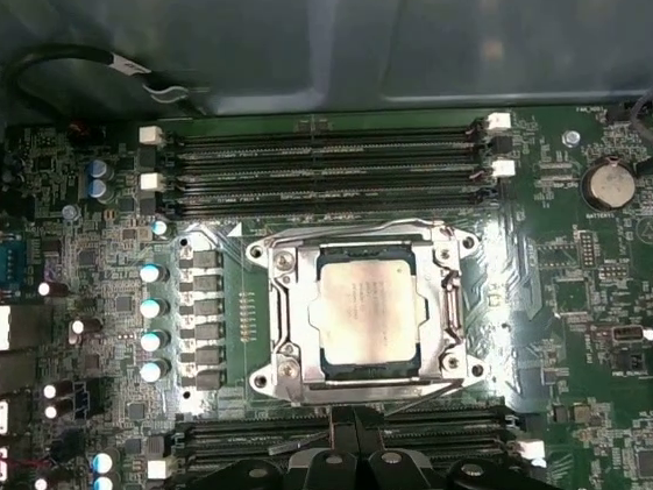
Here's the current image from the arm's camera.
Need depth of the point at (418,19) from the camera. Use cm.
14.8
how far away is the chip at (370,315) from the camera in this shot
Use cm.
19.4
Give me the depth of the cover at (447,311). Use cm.
19.7
Depth estimate for the point at (368,274), please. Use cm.
19.6
